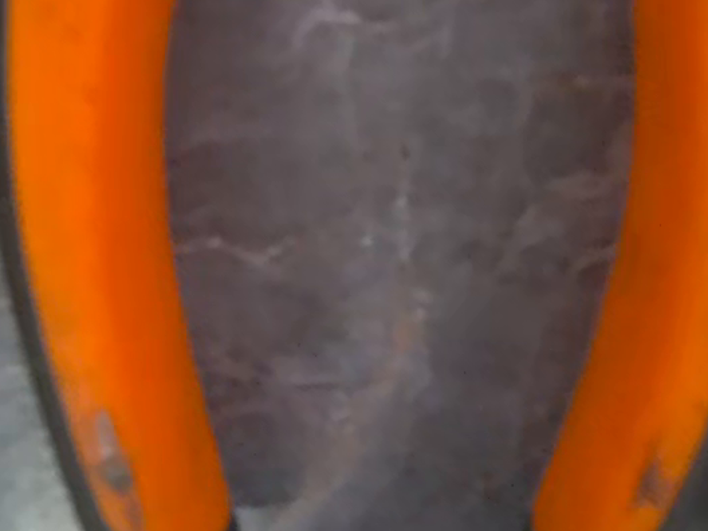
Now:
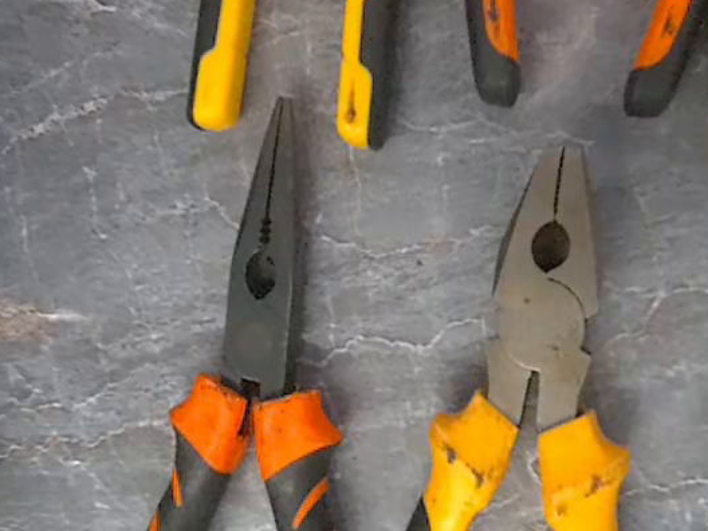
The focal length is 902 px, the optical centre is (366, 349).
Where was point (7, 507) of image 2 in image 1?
out of view
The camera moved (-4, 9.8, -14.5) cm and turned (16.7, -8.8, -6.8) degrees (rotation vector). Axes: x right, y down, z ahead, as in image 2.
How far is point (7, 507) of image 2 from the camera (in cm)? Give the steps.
In image 1: out of view, so can't triangulate
Depth by eye ≈ 25.6 cm
